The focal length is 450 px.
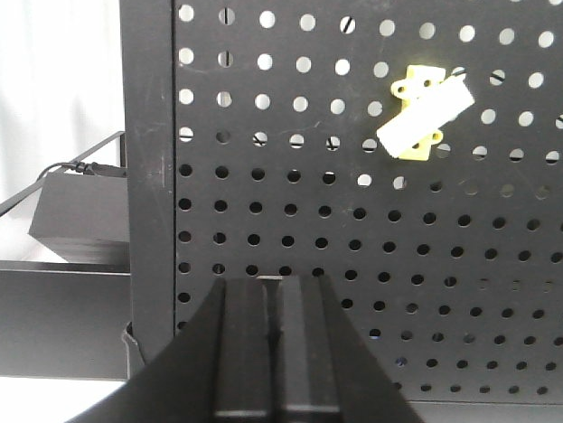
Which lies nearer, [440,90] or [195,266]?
[440,90]

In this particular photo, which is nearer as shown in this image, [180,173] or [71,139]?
[180,173]

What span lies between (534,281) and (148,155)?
0.181m

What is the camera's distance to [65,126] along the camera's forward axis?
841 millimetres

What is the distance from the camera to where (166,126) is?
0.579 ft

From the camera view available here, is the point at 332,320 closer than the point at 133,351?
Yes

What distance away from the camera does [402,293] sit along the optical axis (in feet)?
0.683

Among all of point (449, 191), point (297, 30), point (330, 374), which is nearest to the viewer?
point (330, 374)

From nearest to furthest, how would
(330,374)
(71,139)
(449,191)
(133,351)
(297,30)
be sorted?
(330,374) < (297,30) < (449,191) < (133,351) < (71,139)

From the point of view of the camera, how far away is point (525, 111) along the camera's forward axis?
182mm

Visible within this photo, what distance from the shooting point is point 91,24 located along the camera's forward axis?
31.05 inches

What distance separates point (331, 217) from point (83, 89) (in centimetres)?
77.5

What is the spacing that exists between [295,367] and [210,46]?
130mm

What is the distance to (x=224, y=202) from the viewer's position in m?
0.195

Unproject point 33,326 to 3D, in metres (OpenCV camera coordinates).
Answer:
(-0.133, 0.062, 0.241)

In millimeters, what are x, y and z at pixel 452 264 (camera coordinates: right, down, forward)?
(77, 24, 204)

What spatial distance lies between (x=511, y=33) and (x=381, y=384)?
0.158 metres

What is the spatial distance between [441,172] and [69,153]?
0.831 metres

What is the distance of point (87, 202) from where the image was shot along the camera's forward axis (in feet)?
0.825

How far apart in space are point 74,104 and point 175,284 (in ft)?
2.461

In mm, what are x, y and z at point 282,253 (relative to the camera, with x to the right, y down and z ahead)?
(0, 19, 200)

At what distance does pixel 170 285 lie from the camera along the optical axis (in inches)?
8.06

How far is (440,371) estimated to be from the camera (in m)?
0.225
